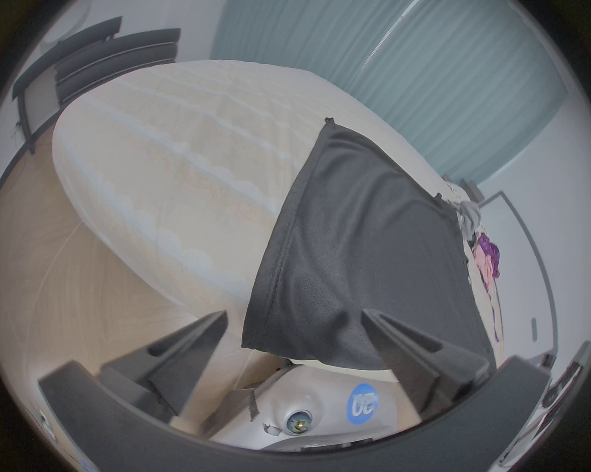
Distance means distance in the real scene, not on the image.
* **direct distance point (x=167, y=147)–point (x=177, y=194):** 6.5 cm
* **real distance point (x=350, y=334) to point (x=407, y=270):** 12.6 cm
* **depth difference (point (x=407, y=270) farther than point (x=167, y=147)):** 6.2 cm
